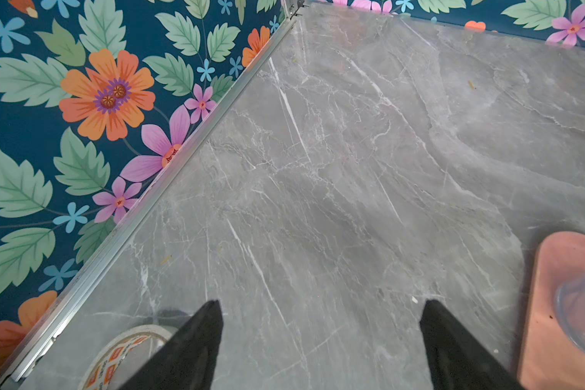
Determine whether the tape roll is positioned to the right of the gripper in the frame.
no
